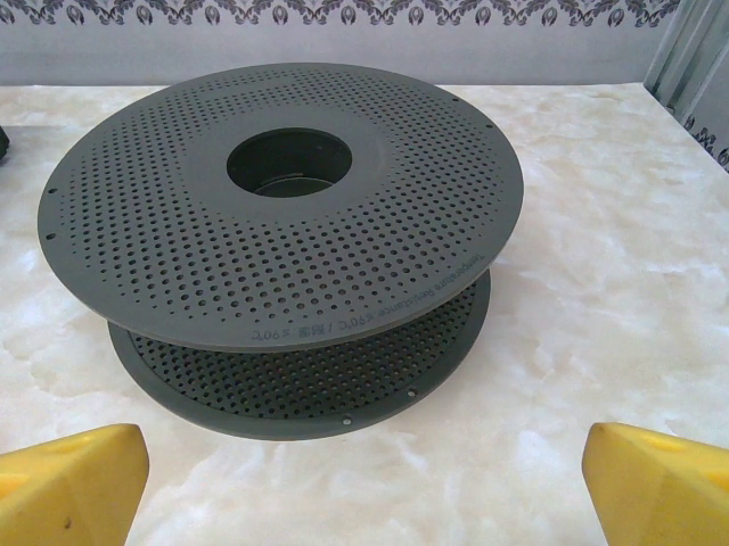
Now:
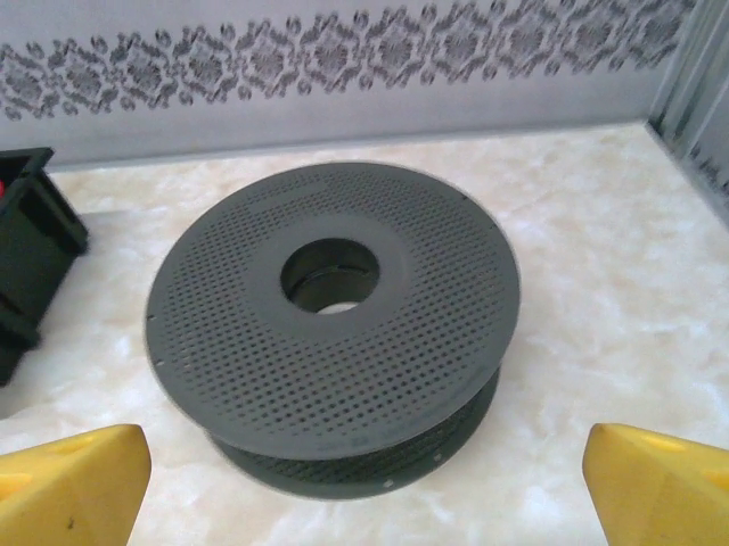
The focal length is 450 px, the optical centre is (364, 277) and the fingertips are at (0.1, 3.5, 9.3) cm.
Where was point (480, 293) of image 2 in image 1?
[475, 184]
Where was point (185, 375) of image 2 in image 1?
[82, 252]
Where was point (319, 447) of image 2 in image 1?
[255, 336]
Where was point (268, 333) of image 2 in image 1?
[202, 212]
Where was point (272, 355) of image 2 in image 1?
[205, 234]
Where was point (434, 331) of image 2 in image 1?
[416, 218]
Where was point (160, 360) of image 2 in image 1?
[52, 234]
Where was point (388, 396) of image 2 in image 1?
[354, 282]
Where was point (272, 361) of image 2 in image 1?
[204, 240]
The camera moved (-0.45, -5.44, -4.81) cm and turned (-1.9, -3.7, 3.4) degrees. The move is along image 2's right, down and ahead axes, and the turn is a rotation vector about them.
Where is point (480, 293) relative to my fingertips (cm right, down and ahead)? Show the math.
Same point in image 1: (475, 184)
Lens distortion: small
Without the rotation = (475, 184) rotated by (1.9, 3.7, -3.4) degrees = (501, 159)
Disparity in y = 159 - 293 = -134 px
Pixels from centre = 159 - 277 = -118 px
Depth = (focal length * move down - pixels from centre * move ahead) / disparity = (450 * (-5.44) - (-118) * (-4.81)) / (-134) = (-2448 - 567.58) / (-134) = -3015.58 / (-134) = 22.5 cm
Right of the camera = (x - centre x) * depth / focal length = (480 - 364) * 22.5 / 450 = 5.8 cm
Down from the camera = (y - centre y) * depth / focal length = (293 - 277) * 22.5 / 450 = 0.8 cm
Offset = (right, down, depth) - fingertips = (5.8, 0.8, 22.5) - (0.1, 3.5, 9.3) = (5.7, -2.7, 13.2) cm
Between the fingers? no
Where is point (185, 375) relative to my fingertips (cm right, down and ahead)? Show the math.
Same point in image 1: (82, 252)
Lens distortion: small
Without the rotation = (82, 252) rotated by (1.9, 3.7, -3.4) degrees = (119, 254)
Disparity in y = 254 - 375 = -121 px
Pixels from centre = 254 - 277 = -23 px
Depth = (focal length * move down - pixels from centre * move ahead) / disparity = (450 * (-5.44) - (-23) * (-4.81)) / (-121) = (-2448 - 110.63) / (-121) = -2558.63 / (-121) = 21.1 cm
Right of the camera = (x - centre x) * depth / focal length = (185 - 364) * 21.1 / 450 = -8.4 cm
Down from the camera = (y - centre y) * depth / focal length = (375 - 277) * 21.1 / 450 = 4.6 cm
Offset = (right, down, depth) - fingertips = (-8.4, 4.6, 21.1) - (0.1, 3.5, 9.3) = (-8.5, 1.1, 11.8) cm
Between the fingers? no
